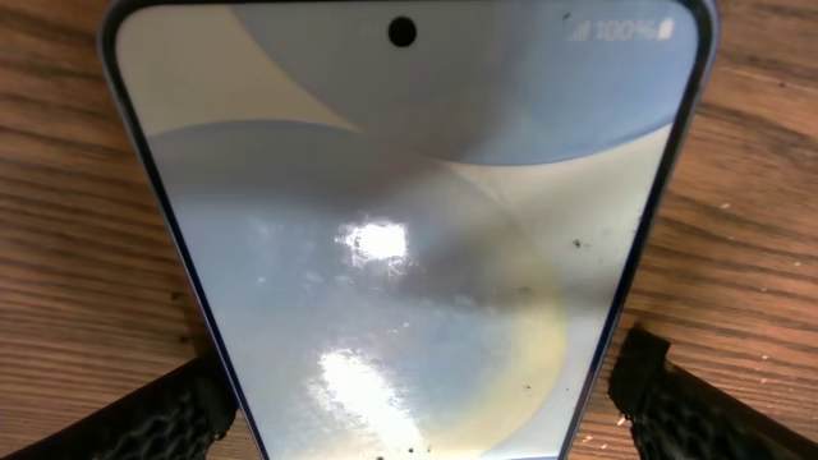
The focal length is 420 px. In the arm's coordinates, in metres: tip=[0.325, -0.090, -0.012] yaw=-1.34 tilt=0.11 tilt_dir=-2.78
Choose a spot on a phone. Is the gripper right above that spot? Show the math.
Phone: at (407, 152)
Spot straight below the gripper: (405, 378)
Error right in the image ≈ 0.000 m
Error up in the image ≈ 0.057 m
Image right, in the arm's axes = (cos(yaw), sin(yaw)) = (cos(-1.34), sin(-1.34)) = (0.229, -0.973)
Image up, in the arm's axes = (-sin(yaw), cos(yaw)) = (0.973, 0.229)
Move = error right * image right + error up * image up = 0.000 * (0.229, -0.973) + 0.057 * (0.973, 0.229) = (0.055, 0.013) m
Goal = tip + move = (0.325, -0.090) + (0.055, 0.013) = (0.380, -0.077) m
Length of the move = sqrt(0.055^2 + 0.013^2) = 0.057 m
Lined up (within 0.02 m)? 0.057 >= 0.02, so no
